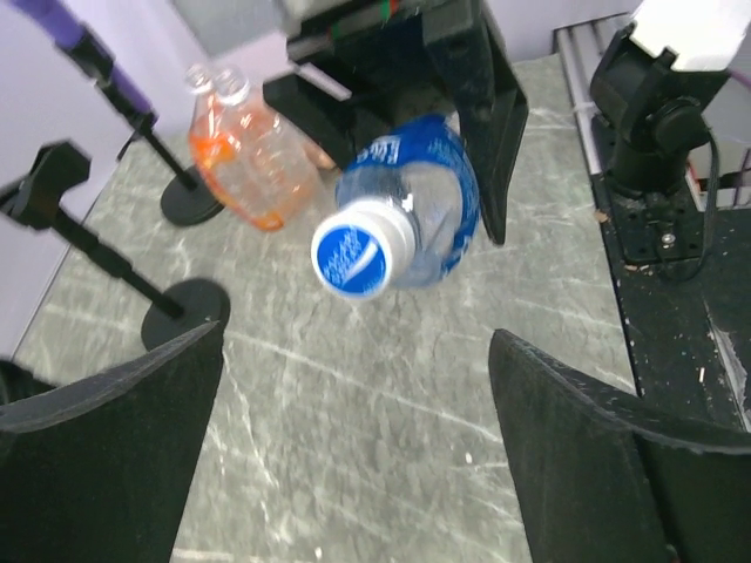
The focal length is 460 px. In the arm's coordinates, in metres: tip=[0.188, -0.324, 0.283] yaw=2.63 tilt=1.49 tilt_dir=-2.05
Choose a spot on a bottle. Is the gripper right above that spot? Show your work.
Bottle: at (403, 228)
Going straight down, the gripper lands at: (470, 493)
Error right in the picture ≈ 0.019 m (measured in the arm's xy plane; from this camera angle, the point appears left of the landing spot)
Error up in the picture ≈ 0.033 m
Picture right, in the arm's axes = (cos(yaw), sin(yaw)) = (cos(2.63), sin(2.63)) = (-0.872, 0.490)
Picture up, in the arm's axes = (-sin(yaw), cos(yaw)) = (-0.490, -0.872)
Move = error right × picture right + error up × picture up = 0.019 × (-0.872, 0.490) + 0.033 × (-0.490, -0.872) = (-0.033, -0.019) m
New position = tip + move = (0.188, -0.324) + (-0.033, -0.019) = (0.155, -0.343) m
Length of the move = √((-0.033)² + (-0.019)²) = 0.038 m
Lined up (within 0.02 m)? 0.038 ≥ 0.02, so no
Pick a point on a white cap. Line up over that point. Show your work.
White cap: at (364, 245)
Going straight down, the gripper lands at: (470, 493)
Error right in the picture ≈ 0.008 m (measured in the arm's xy plane; from this camera angle, the point appears left of the landing spot)
Error up in the picture ≈ 0.022 m
Picture right, in the arm's axes = (cos(yaw), sin(yaw)) = (cos(2.63), sin(2.63)) = (-0.872, 0.490)
Picture up, in the arm's axes = (-sin(yaw), cos(yaw)) = (-0.490, -0.872)
Move = error right × picture right + error up × picture up = 0.008 × (-0.872, 0.490) + 0.022 × (-0.490, -0.872) = (-0.018, -0.015) m
New position = tip + move = (0.188, -0.324) + (-0.018, -0.015) = (0.170, -0.339) m
Length of the move = √((-0.018)² + (-0.015)²) = 0.023 m
Lined up before the move (within 0.02 m)? 0.023 ≥ 0.02, so no
